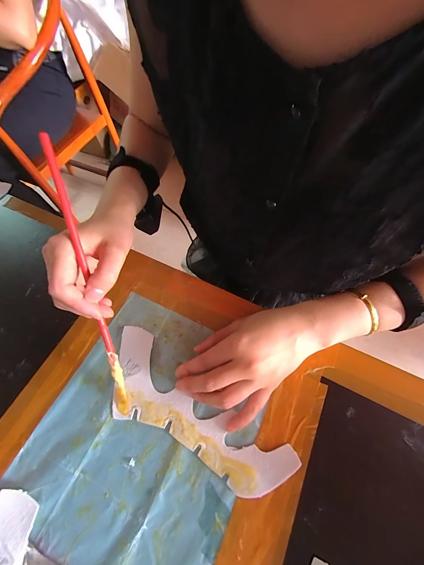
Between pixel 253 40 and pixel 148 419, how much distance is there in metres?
0.31

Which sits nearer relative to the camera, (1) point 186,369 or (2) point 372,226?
(2) point 372,226

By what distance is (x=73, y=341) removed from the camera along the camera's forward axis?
29.0cm

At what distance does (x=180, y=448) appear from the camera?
0.24m

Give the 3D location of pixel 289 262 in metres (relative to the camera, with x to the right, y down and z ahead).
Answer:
(0.081, -0.021, 0.249)

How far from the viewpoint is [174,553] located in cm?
20.4

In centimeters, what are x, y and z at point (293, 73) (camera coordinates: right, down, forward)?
(4.6, -12.0, 13.8)

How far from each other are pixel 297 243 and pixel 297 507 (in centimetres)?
23.6

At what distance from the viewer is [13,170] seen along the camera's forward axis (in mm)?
903

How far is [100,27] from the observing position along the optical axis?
3.801 feet

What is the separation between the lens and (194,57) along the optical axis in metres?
0.17

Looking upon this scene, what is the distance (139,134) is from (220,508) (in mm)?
441

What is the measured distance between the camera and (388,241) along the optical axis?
0.620 ft

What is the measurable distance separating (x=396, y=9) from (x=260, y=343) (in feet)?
0.72

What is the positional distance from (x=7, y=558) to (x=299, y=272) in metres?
0.36

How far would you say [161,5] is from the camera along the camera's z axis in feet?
0.55

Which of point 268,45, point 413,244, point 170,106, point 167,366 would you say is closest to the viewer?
point 268,45

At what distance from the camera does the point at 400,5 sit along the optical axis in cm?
10.8

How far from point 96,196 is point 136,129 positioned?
1556 millimetres

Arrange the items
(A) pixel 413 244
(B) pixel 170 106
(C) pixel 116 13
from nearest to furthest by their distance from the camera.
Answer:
(A) pixel 413 244, (B) pixel 170 106, (C) pixel 116 13

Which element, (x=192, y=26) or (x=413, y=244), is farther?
(x=413, y=244)

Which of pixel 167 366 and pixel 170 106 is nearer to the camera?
pixel 170 106

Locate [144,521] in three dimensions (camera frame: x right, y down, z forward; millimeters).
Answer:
(-60, 212, 213)
